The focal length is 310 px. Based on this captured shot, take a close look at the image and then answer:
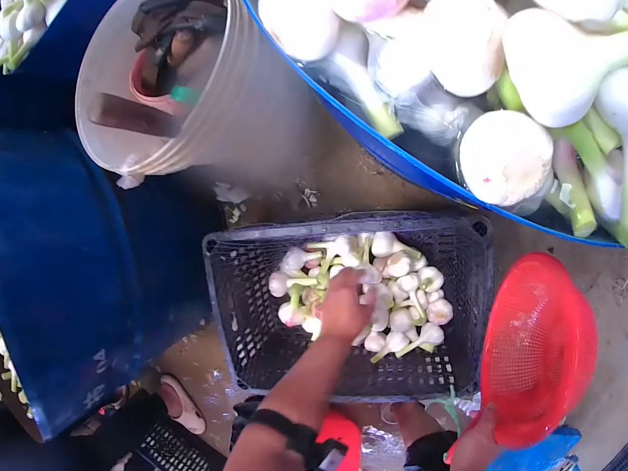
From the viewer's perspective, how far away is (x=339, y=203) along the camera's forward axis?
2.189 ft

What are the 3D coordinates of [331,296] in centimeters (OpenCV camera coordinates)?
(2.5, 9.1, 45.7)

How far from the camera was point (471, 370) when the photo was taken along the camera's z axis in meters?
0.436

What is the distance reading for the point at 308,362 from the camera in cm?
37.4

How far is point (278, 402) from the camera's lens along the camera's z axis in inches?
12.17

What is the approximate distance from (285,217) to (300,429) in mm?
480

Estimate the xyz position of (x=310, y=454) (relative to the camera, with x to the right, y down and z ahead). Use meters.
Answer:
(-0.011, 0.239, 0.275)

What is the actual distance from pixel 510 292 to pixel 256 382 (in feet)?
1.473

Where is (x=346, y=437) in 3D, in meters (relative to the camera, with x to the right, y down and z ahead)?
(0.068, 0.506, 0.651)

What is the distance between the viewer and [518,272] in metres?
0.307

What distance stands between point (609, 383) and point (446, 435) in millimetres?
689

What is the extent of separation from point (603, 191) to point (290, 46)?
221 mm

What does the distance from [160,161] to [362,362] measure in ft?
1.614

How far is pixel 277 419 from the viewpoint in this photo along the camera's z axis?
0.292 m

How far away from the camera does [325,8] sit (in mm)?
132

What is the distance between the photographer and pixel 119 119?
0.208 meters

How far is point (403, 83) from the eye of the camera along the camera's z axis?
161mm
